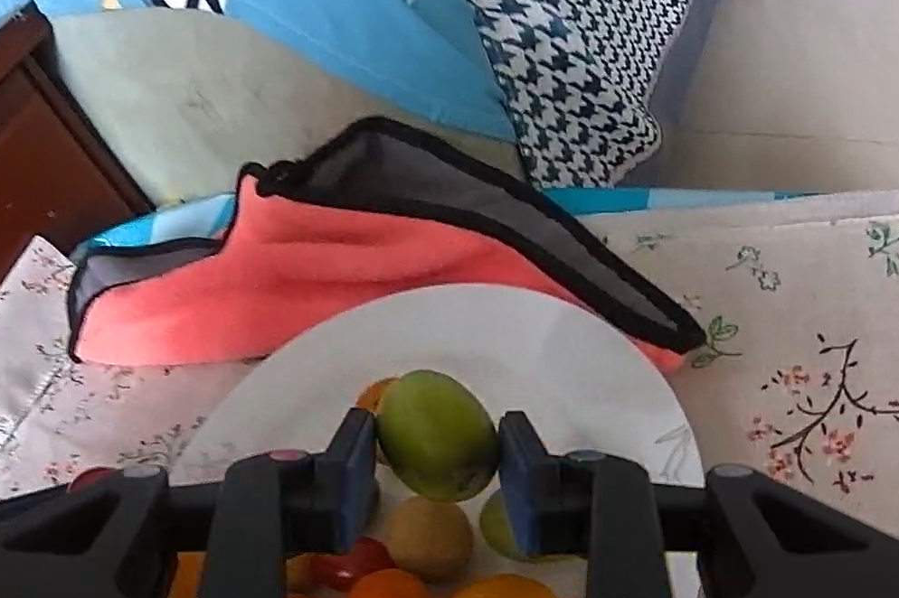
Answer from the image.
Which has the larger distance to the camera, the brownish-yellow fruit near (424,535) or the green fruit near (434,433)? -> That's the brownish-yellow fruit.
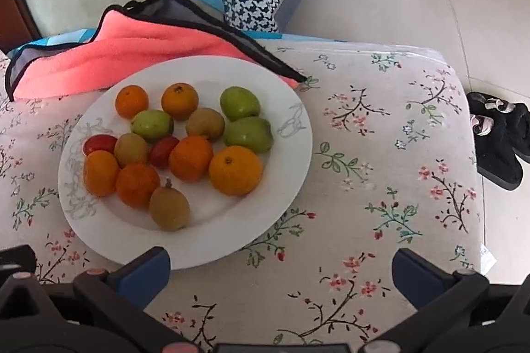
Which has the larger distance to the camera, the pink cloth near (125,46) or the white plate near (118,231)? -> That's the pink cloth.
